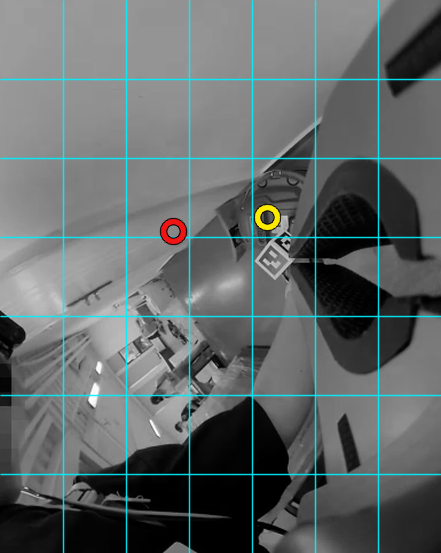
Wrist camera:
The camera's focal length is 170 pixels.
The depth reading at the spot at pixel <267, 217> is 553 millimetres.
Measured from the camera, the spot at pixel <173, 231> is 1008 millimetres away.
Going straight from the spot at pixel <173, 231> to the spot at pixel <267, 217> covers 645 millimetres.
